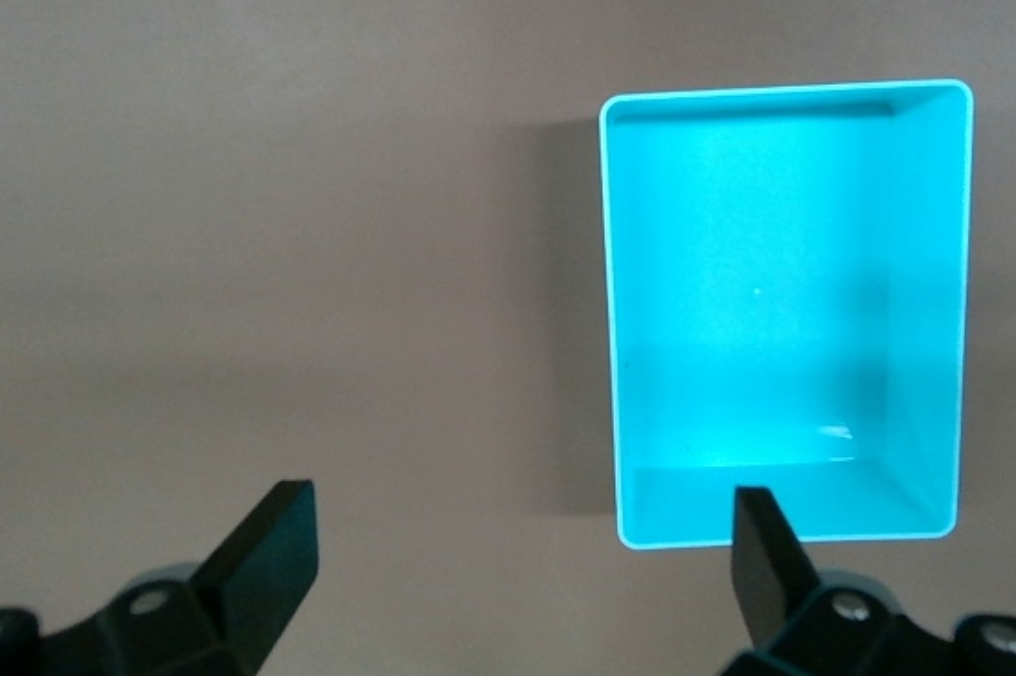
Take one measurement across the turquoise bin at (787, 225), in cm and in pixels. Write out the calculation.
True size ≈ 25.8 cm
Edges: (611, 321), (964, 307)
Size in pixels = √((964 - 611)² + (321 - 307)²) = 353 px
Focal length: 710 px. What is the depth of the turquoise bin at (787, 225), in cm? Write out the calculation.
Depth = focal length × true size / size in pixels = 710 × 25.8 / 353 = 51.9 cm
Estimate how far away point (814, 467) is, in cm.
59.5
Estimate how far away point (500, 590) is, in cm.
62.8
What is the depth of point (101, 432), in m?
0.612
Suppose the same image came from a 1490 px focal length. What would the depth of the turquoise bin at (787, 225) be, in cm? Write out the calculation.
Depth = focal length × true size / size in pixels = 1490 × 25.8 / 353 = 108.9 cm
